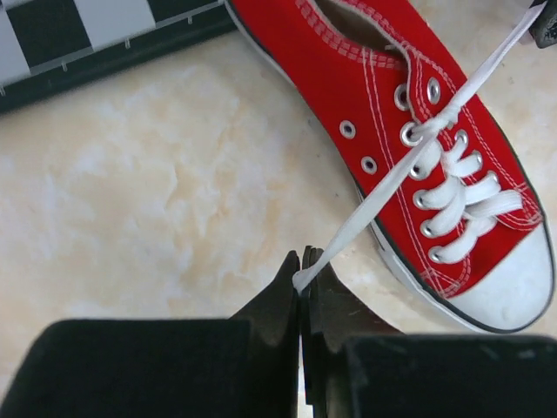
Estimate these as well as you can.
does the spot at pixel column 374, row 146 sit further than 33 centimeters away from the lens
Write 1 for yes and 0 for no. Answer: 0
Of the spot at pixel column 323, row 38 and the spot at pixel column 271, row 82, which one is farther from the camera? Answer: The spot at pixel column 271, row 82.
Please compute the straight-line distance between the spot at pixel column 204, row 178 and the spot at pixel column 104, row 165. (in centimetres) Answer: 6.0 centimeters.
